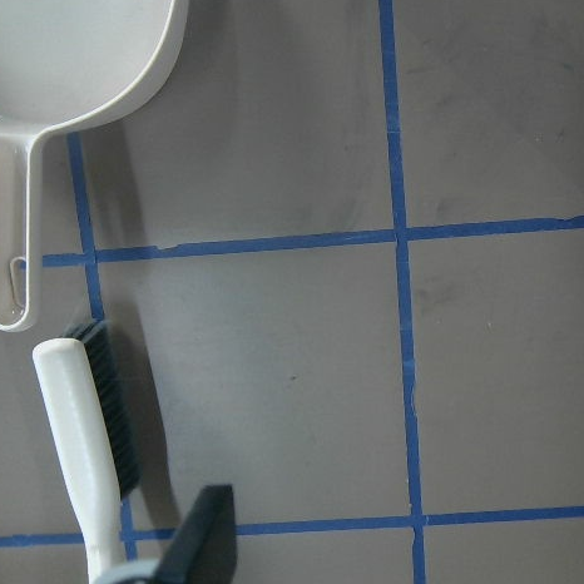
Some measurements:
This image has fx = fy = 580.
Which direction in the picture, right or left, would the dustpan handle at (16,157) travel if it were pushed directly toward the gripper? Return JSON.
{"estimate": "right"}
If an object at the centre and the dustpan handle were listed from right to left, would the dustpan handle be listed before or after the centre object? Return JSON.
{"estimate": "after"}
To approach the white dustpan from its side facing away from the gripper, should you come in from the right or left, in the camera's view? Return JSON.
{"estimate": "left"}
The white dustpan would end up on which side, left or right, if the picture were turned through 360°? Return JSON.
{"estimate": "left"}
